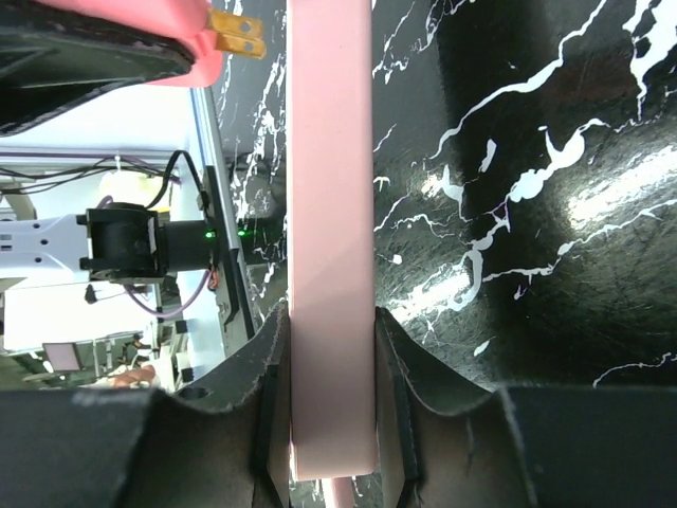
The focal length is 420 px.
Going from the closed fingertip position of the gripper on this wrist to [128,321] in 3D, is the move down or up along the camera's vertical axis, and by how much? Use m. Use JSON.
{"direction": "down", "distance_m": 0.442}

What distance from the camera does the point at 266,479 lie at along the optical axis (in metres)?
0.070

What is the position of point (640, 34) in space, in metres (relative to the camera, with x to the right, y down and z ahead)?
(0.072, -0.054, 0.099)

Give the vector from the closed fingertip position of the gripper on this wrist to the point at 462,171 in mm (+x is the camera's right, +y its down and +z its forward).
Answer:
(46, -52, 5)

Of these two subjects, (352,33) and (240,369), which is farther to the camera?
(352,33)

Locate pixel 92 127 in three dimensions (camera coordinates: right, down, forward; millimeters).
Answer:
(-436, -228, 715)

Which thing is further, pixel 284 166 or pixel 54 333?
pixel 54 333

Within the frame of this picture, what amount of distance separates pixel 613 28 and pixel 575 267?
0.063 m

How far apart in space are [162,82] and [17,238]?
0.358m

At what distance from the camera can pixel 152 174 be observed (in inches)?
31.69

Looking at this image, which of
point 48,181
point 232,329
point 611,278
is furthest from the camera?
point 48,181

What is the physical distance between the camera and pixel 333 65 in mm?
127

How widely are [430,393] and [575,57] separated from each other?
0.334 feet

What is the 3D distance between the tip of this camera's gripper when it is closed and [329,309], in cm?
2.4

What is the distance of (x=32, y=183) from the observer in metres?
0.771

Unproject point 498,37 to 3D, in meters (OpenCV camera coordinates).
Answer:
(0.051, -0.073, 0.135)

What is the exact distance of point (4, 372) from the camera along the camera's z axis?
361.8cm

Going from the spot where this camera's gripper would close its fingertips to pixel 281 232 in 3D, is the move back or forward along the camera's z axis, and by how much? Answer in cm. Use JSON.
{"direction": "forward", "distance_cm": 18.4}

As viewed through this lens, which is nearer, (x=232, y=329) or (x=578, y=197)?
(x=578, y=197)

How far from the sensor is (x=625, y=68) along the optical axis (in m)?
0.102

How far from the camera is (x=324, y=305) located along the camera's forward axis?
12.6 centimetres

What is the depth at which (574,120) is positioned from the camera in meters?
0.115

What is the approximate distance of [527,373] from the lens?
0.446ft

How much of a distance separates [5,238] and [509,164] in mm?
454

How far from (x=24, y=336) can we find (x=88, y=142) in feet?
9.277

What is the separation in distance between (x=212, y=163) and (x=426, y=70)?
16.89 inches

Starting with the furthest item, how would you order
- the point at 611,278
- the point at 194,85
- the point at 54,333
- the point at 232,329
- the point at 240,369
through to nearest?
the point at 54,333 → the point at 232,329 → the point at 194,85 → the point at 611,278 → the point at 240,369
